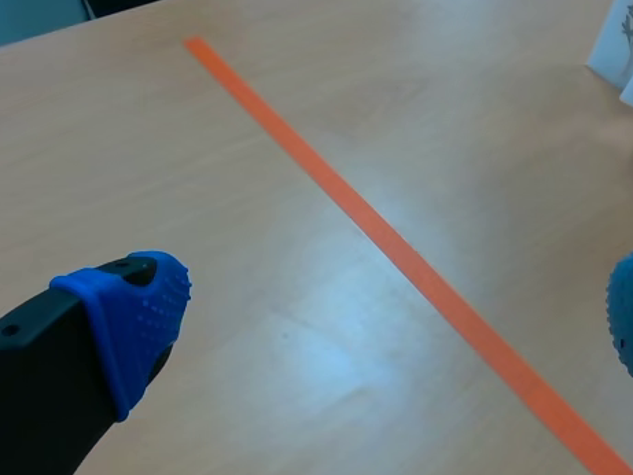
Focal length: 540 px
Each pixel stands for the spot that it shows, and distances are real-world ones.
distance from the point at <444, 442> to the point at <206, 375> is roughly 6in
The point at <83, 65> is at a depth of 21in.
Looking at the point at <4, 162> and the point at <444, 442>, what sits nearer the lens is the point at <444, 442>.
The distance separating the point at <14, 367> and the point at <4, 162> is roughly 17in.
